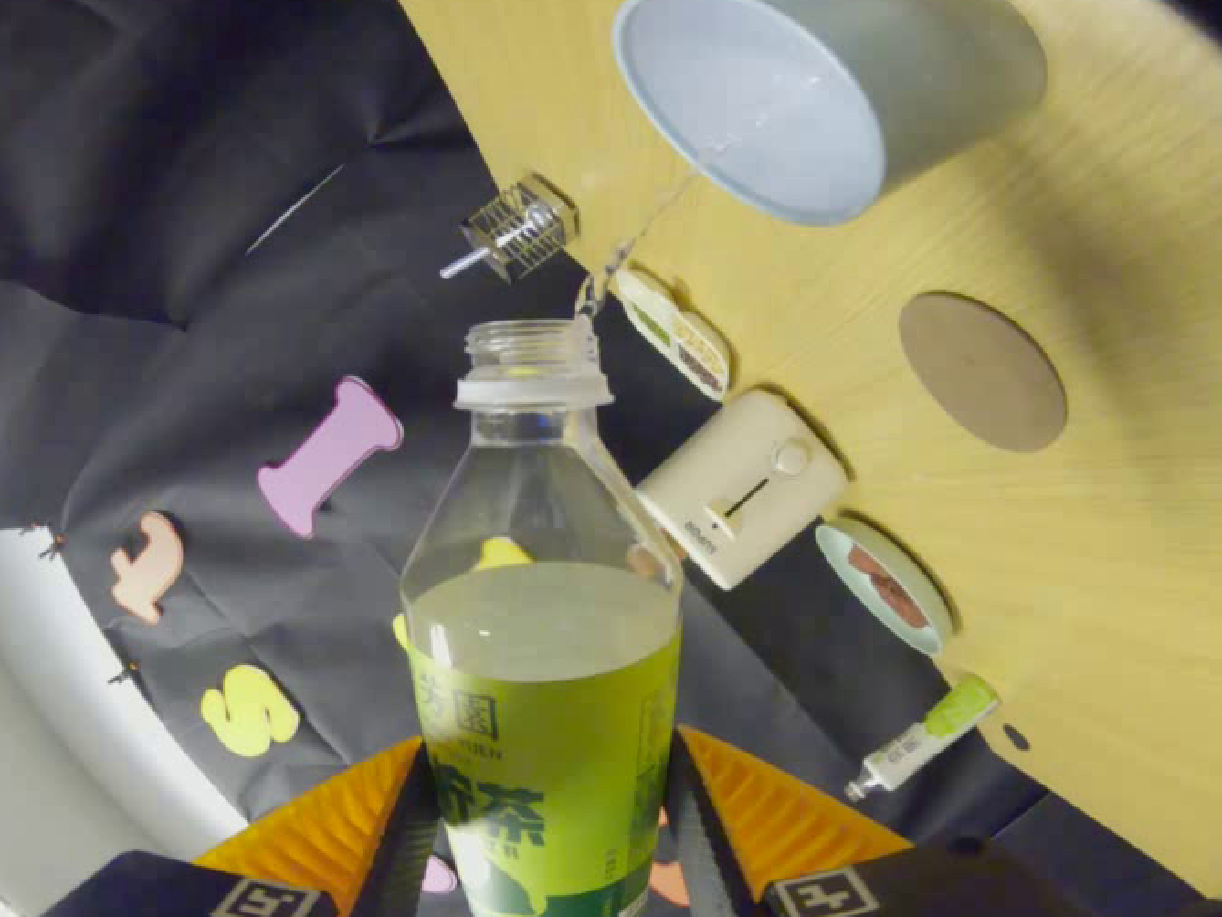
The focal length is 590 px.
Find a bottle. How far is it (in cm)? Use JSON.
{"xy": [541, 581], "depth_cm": 10.7}
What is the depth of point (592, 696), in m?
0.10
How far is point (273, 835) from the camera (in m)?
0.08
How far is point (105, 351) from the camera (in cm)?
82.9
